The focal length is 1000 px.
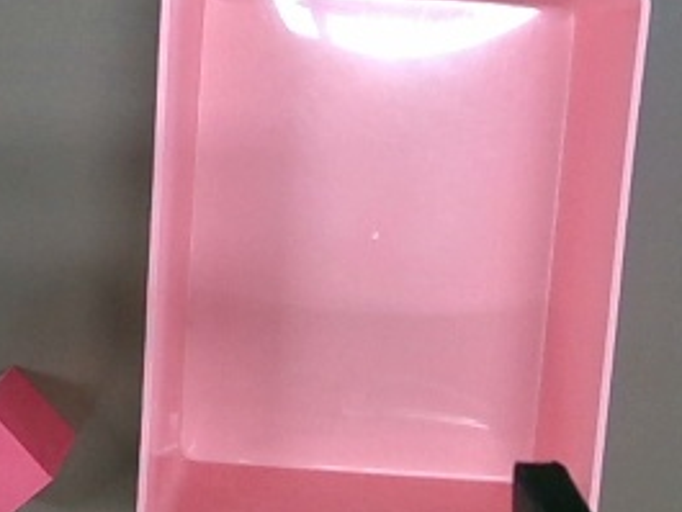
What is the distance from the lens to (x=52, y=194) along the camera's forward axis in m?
0.598

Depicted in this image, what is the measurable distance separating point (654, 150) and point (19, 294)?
0.395 m

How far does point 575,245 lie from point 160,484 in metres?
0.269

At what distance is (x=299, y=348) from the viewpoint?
0.626m

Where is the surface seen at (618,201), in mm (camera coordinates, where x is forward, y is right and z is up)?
(510, 139, 28)

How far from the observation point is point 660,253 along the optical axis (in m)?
0.617

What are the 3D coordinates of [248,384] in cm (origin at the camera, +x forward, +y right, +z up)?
(63.1, -5.8, -7.8)

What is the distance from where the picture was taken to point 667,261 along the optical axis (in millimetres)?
618

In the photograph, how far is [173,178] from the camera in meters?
0.534

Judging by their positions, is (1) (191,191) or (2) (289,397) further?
(2) (289,397)

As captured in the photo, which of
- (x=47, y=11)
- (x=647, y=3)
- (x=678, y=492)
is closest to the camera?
(x=647, y=3)

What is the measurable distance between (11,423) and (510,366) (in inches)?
11.76

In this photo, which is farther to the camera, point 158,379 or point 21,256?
point 21,256

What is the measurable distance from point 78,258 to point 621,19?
0.344 meters

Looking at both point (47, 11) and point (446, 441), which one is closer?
point (47, 11)

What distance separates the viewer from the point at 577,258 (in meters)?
0.570

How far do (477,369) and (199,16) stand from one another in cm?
27.3

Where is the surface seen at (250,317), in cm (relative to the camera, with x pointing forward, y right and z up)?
(62.0, -5.6, -3.7)

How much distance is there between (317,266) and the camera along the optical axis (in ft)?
2.011

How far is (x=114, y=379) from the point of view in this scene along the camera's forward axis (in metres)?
0.628

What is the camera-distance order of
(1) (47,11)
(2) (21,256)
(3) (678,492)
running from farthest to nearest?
1. (3) (678,492)
2. (2) (21,256)
3. (1) (47,11)

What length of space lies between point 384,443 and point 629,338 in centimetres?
16.3

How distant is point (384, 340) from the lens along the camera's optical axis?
62.6cm
